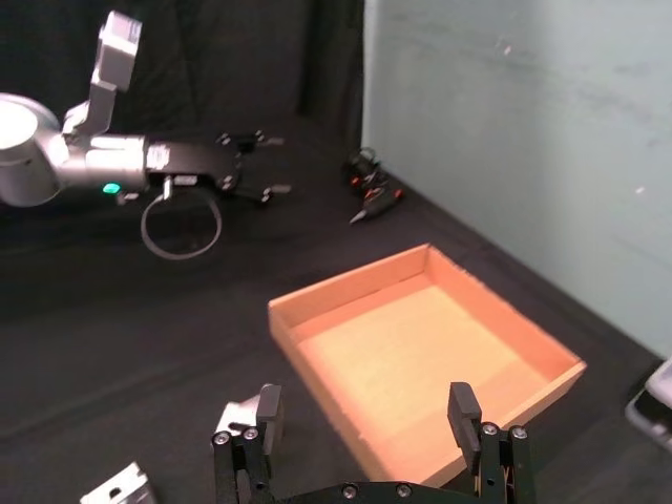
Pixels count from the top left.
Depth ordering question: point column 645, row 159 in front of point column 464, row 98 relative to the camera?
Answer: Yes
How far does point column 645, row 159 sit from point column 180, row 484, in mm? A rough figure will do.
Answer: Approximately 725 mm.
How far into the scene is point column 143, row 101, counting from the camera, in mm? A rough figure will do.
Answer: It's about 852 mm away.
Which one is more distant from the lens: point column 158, row 263 or point column 244, row 378?
Answer: Looks like point column 158, row 263.
What is the direct line distance between point column 143, row 101 and point column 464, row 98, in mm? A rough figure will do.
Answer: My estimate is 676 mm.
Which object, point column 180, row 484 or point column 497, row 279, has more distance to the camera?
Answer: point column 497, row 279
